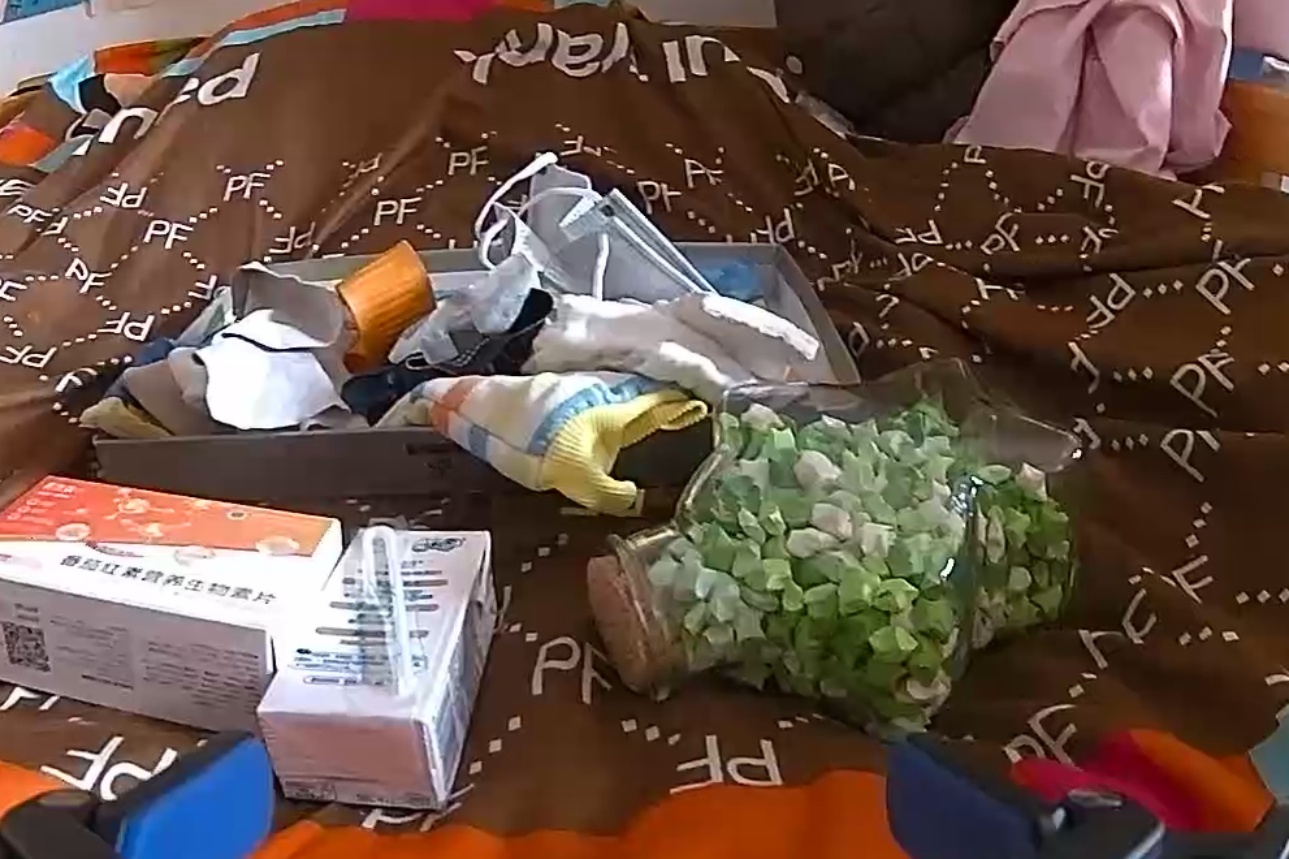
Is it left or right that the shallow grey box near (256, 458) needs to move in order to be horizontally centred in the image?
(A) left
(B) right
B
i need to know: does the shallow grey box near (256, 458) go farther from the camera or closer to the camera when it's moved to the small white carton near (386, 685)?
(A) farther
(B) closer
B
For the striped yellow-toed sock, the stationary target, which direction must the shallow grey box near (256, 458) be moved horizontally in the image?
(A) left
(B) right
B
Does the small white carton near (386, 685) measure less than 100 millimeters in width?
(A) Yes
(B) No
A
